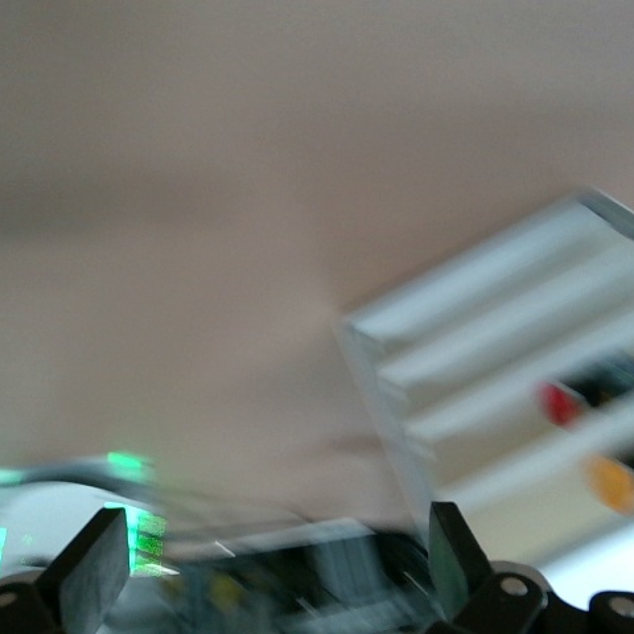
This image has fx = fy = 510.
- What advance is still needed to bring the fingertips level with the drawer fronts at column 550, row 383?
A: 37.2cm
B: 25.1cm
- B: 25.1cm
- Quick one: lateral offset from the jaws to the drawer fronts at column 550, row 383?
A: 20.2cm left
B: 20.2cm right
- B: 20.2cm right
